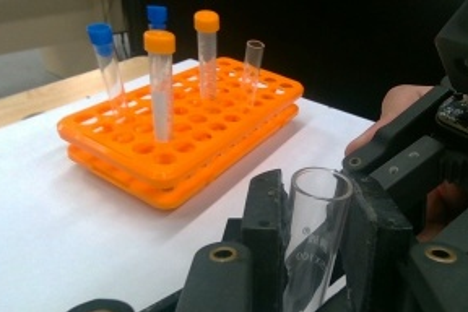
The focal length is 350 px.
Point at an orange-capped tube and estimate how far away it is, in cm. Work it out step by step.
Pixel: (158, 39)
Edges: (159, 31), (159, 140)
Size in the image = 140 - 31 = 109 px
Real size ≈ 8.2 cm
Depth = focal length * real size / size in the image = 350 * 8.2 / 109 = 26.3 cm
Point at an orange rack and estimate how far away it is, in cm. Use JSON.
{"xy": [161, 171], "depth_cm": 26.0}
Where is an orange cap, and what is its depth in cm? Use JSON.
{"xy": [207, 18], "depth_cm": 30.0}
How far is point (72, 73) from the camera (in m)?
1.87
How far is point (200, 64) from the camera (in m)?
0.33
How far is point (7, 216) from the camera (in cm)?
27.0
